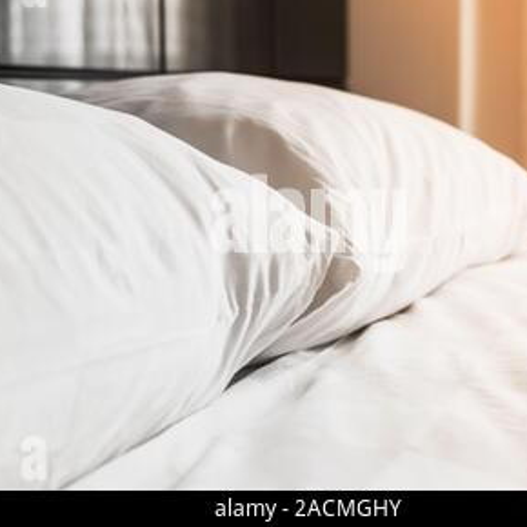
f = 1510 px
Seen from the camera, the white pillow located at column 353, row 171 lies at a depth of 1.59 meters.
